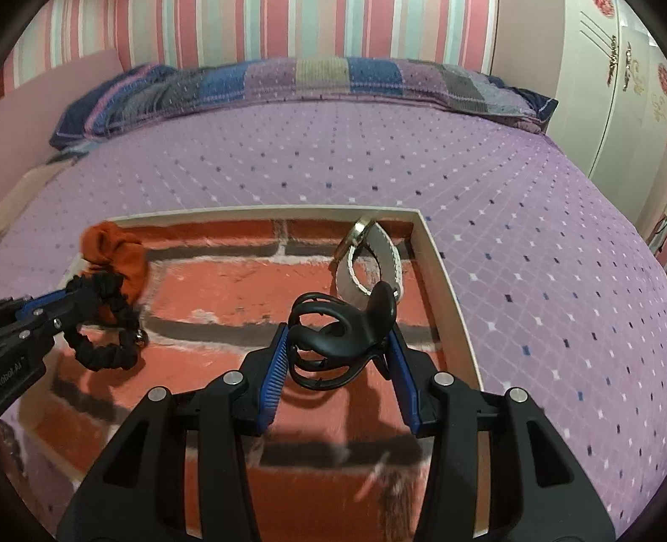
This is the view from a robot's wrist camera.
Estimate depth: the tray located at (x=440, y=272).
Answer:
17 centimetres
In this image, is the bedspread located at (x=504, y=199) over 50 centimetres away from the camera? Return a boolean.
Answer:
False
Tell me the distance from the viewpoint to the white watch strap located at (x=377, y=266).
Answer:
21 centimetres
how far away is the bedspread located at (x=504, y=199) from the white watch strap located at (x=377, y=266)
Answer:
24 centimetres
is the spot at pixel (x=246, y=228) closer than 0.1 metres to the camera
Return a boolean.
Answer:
False
